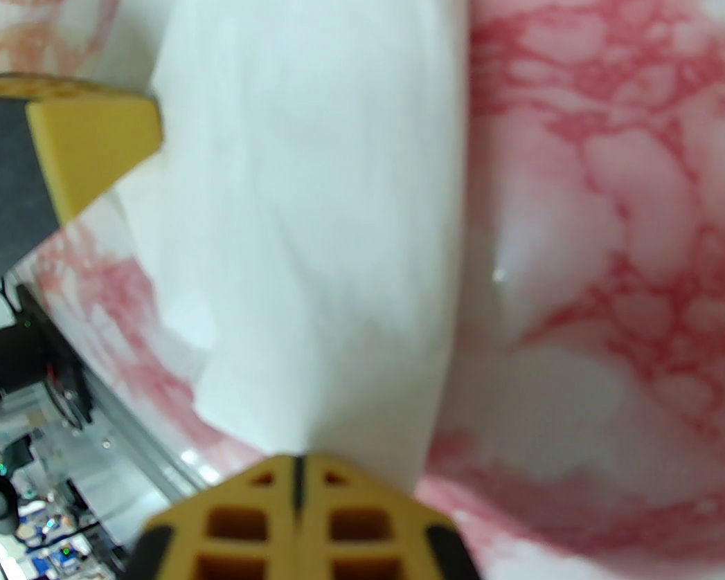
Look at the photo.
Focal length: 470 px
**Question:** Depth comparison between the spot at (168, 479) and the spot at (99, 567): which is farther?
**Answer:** the spot at (99, 567)

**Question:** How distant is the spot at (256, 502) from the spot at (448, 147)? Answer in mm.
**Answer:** 66 mm

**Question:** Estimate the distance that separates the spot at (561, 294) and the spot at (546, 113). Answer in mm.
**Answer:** 29 mm

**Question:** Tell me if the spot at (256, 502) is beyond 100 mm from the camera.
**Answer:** nope

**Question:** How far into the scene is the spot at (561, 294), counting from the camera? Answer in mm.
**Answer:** 71 mm

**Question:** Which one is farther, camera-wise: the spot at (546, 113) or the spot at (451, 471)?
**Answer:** the spot at (451, 471)

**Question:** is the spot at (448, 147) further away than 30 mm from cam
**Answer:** yep

